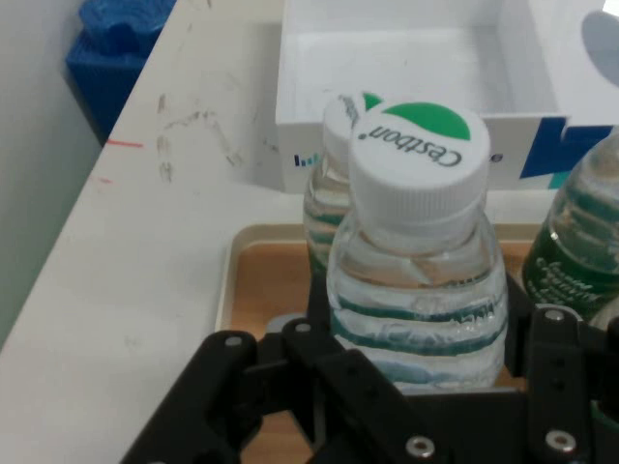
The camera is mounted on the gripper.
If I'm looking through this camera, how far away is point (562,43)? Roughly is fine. Roughly 44 cm from the viewpoint.
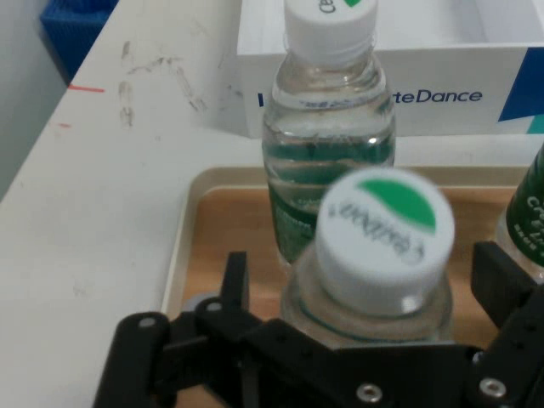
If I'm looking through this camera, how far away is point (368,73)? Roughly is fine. Roughly 19 cm from the viewpoint.
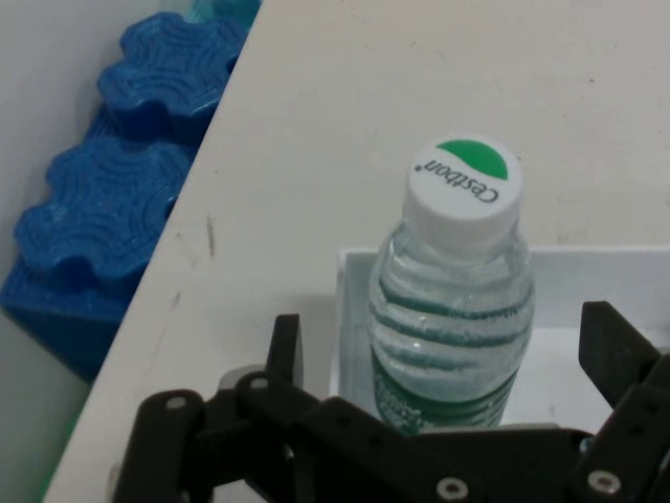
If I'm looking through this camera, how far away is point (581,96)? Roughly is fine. Roughly 44 cm from the viewpoint.
